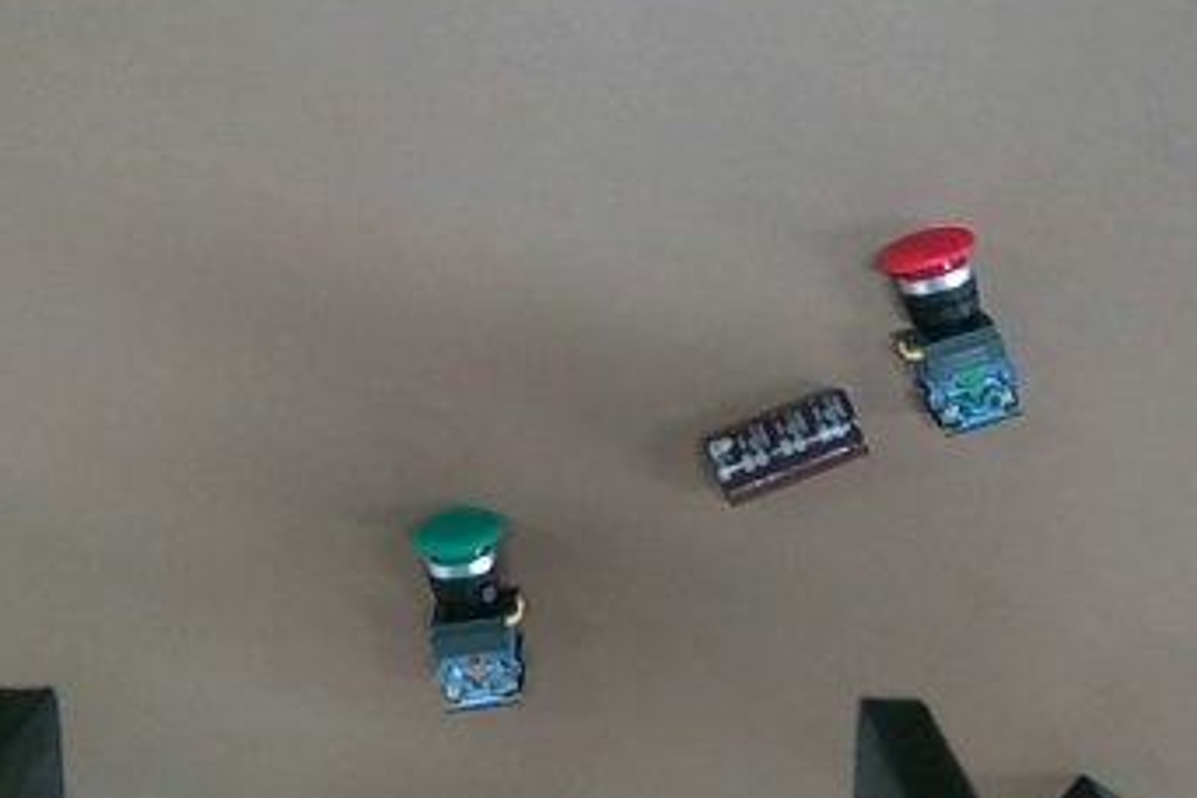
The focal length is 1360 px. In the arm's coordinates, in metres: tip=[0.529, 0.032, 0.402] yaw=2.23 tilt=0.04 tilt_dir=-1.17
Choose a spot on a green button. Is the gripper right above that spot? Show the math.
Green button: pixel (456, 533)
Going straight down, the gripper lands at: (563, 279)
Gap right in the image: about -0.044 m
Gap up in the image: about -0.103 m
Image right, in the arm's axes = (cos(yaw), sin(yaw)) = (cos(2.23), sin(2.23)) = (-0.612, 0.790)
Image up, in the arm's axes = (-sin(yaw), cos(yaw)) = (-0.790, -0.612)
Move = gap right * image right + gap up * image up = -0.044 * (-0.612, 0.790) + (-0.103) * (-0.790, -0.612) = (0.108, 0.028) m
Goal = tip + move = (0.529, 0.032) + (0.108, 0.028) = (0.637, 0.060) m
Length of the move = sqrt(0.108^2 + 0.028^2) = 0.112 m
Lined up (within 0.02 m)? 0.112 >= 0.02, so no
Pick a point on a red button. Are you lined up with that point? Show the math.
Red button: pixel (922, 253)
Going straight down, the gripper lands at: (563, 279)
Gap right in the image: about 0.144 m
Gap up in the image: about 0.013 m
Image right, in the arm's axes = (cos(yaw), sin(yaw)) = (cos(2.23), sin(2.23)) = (-0.612, 0.790)
Image up, in the arm's axes = (-sin(yaw), cos(yaw)) = (-0.790, -0.612)
Move = gap right * image right + gap up * image up = 0.144 * (-0.612, 0.790) + 0.013 * (-0.790, -0.612) = (-0.098, 0.106) m
Goal = tip + move = (0.529, 0.032) + (-0.098, 0.106) = (0.431, 0.138) m
Length of the move = sqrt((-0.098)^2 + 0.106^2) = 0.144 m
Lined up (within 0.02 m)? 0.144 >= 0.02, so no
